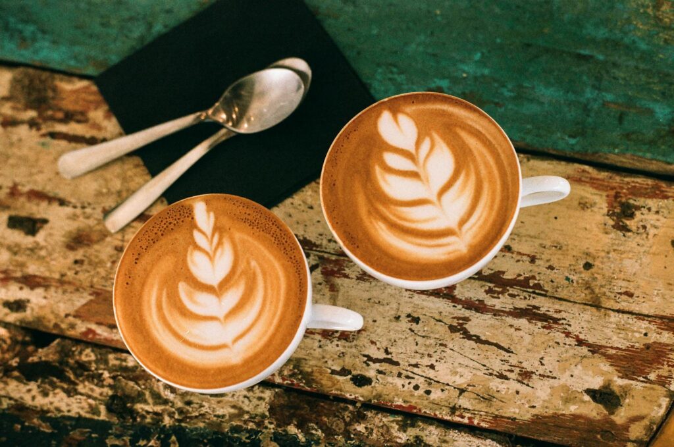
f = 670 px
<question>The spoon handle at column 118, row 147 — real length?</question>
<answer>8.6 cm.</answer>
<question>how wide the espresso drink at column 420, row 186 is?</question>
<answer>9.8 cm.</answer>
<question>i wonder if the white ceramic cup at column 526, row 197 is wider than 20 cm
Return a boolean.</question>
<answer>False</answer>
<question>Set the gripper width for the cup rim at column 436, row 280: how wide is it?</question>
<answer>9.2 cm.</answer>
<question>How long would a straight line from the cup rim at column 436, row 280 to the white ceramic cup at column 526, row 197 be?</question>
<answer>7.0 cm.</answer>
